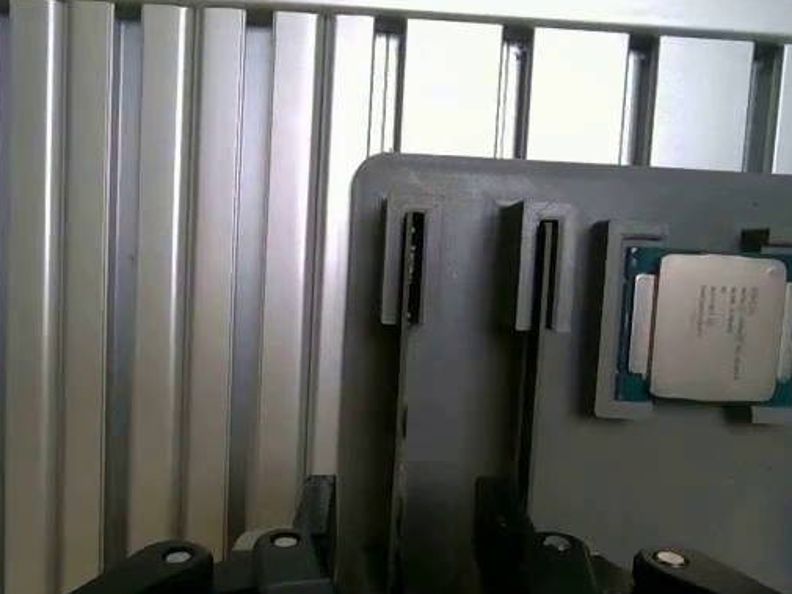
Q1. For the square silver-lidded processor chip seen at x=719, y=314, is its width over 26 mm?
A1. yep

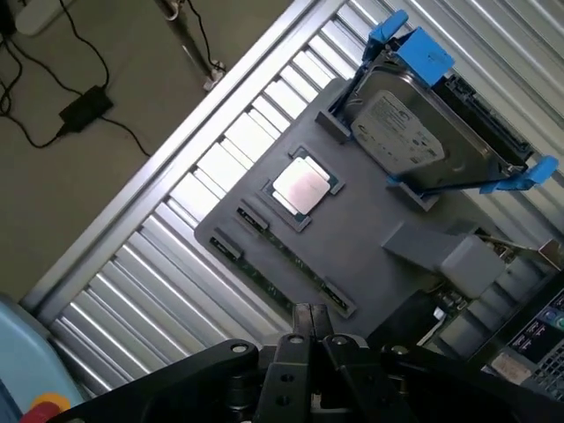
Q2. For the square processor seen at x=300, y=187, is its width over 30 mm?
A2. yep

